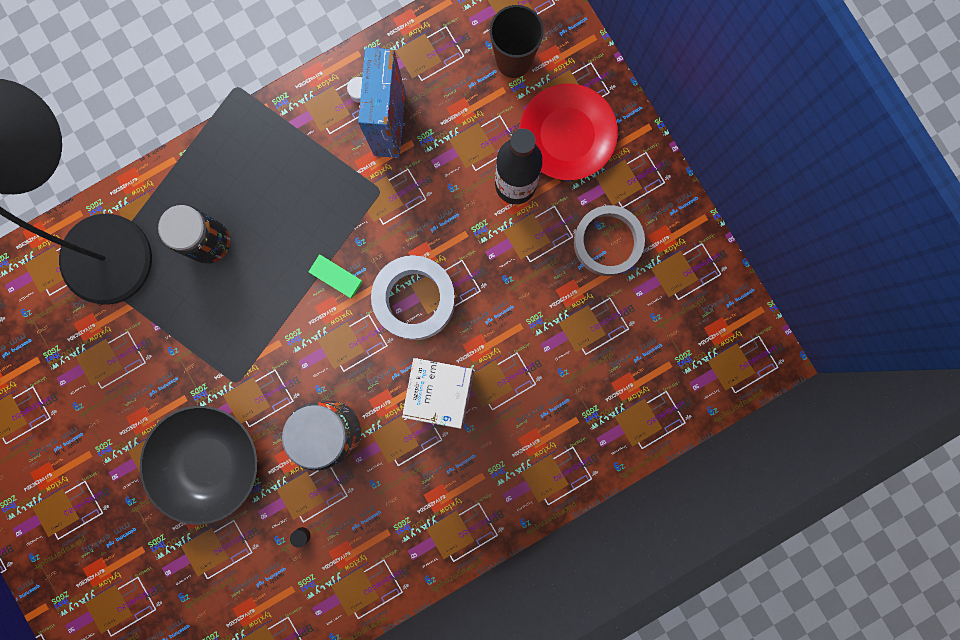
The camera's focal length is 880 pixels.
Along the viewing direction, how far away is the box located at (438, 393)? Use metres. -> Roughly 1.04 metres from the viewpoint.
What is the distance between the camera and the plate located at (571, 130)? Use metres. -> Roughly 1.28 metres.
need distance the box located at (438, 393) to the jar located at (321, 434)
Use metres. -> It's about 0.19 metres.
